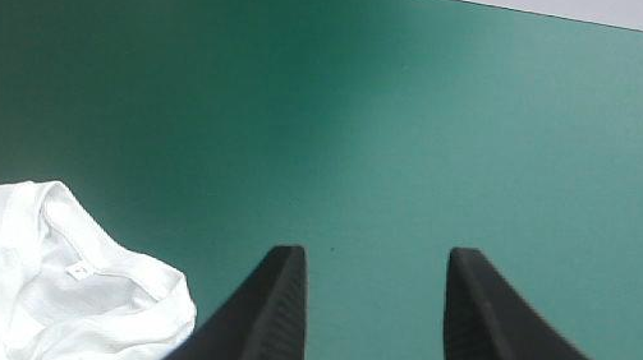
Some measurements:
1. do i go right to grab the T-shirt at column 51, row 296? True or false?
False.
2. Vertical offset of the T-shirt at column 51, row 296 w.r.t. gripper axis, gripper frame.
217 mm down.
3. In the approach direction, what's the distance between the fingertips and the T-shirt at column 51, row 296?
300 mm.
